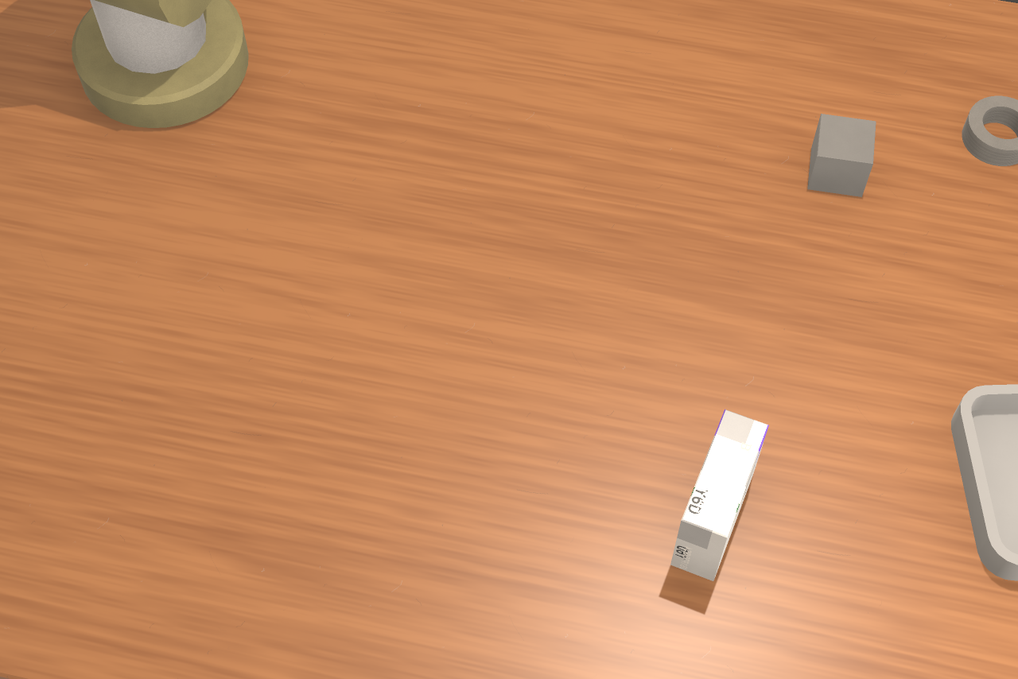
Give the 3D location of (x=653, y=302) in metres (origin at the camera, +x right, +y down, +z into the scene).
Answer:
(0.103, -0.026, 1.020)

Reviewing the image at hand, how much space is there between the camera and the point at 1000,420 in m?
0.966

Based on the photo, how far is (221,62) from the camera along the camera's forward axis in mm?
1093

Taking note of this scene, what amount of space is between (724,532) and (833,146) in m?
0.335

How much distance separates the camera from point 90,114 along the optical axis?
1.112 metres

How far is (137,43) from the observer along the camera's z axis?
1060mm

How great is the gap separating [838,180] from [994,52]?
0.201 meters

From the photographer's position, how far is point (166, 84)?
108.2cm

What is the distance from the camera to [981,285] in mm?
1026

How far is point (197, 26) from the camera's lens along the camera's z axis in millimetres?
1085

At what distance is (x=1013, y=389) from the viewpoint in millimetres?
954

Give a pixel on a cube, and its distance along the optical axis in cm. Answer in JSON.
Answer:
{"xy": [841, 155], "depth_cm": 103.7}

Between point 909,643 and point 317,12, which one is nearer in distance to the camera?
point 909,643

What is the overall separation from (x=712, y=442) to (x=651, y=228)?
0.225 metres

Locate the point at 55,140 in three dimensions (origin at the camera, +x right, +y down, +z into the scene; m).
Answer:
(-0.348, -0.153, 1.099)

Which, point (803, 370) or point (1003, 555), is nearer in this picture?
point (1003, 555)

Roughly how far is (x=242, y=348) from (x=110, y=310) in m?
0.103

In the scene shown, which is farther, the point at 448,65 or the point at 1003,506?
the point at 448,65
